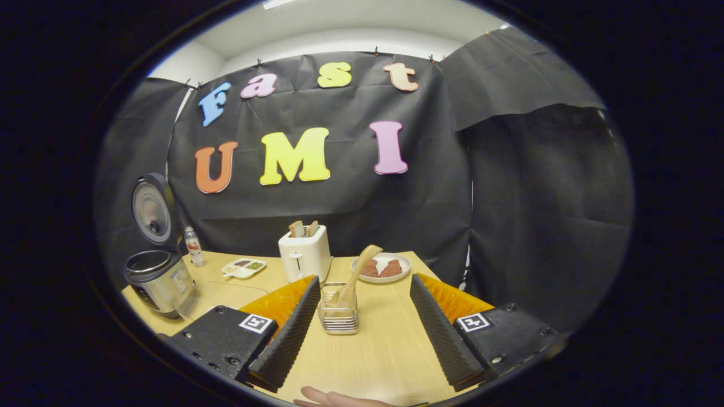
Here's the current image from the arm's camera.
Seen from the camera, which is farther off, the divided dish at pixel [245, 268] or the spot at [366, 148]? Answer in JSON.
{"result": "spot at [366, 148]"}

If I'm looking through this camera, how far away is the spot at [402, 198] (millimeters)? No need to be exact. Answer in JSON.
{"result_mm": 871}

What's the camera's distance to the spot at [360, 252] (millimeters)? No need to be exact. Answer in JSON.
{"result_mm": 871}

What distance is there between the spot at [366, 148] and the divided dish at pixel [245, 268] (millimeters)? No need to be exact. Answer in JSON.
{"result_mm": 784}

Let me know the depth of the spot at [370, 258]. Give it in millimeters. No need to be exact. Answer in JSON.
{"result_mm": 339}

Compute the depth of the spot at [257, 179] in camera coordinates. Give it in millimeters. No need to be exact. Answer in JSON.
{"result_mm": 775}

